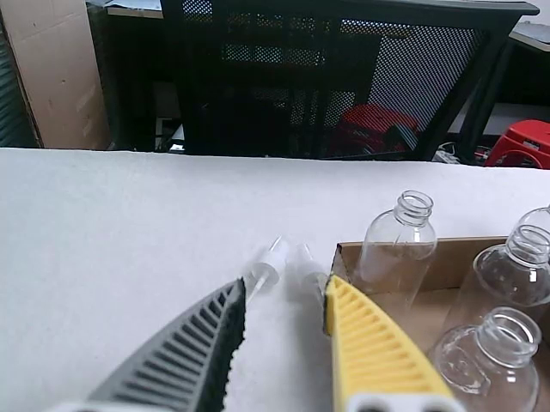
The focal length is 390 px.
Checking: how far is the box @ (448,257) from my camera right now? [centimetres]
31.5

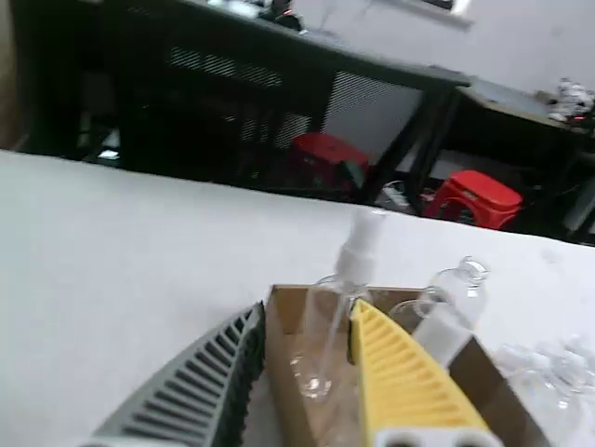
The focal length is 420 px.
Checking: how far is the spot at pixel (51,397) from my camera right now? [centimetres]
28.1

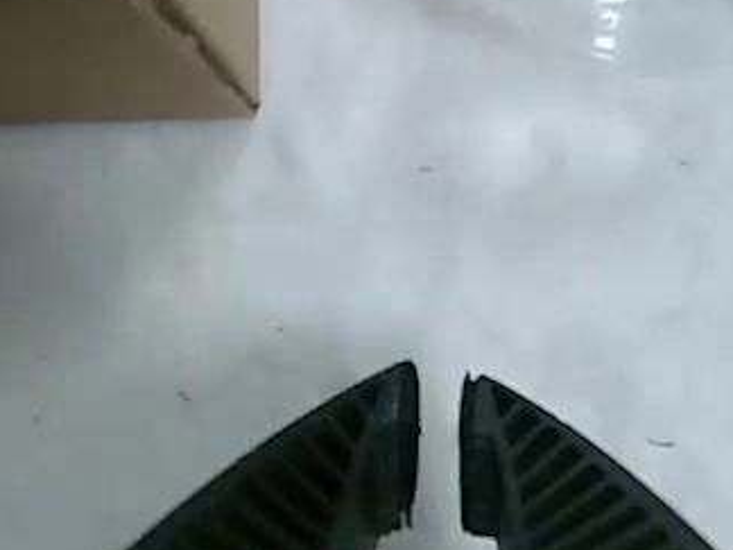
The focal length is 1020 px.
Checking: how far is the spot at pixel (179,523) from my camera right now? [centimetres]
10.8

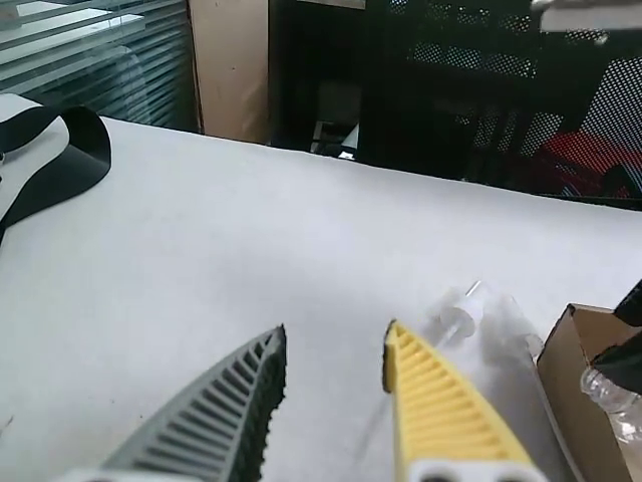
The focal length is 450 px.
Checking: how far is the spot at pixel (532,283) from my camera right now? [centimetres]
36.6

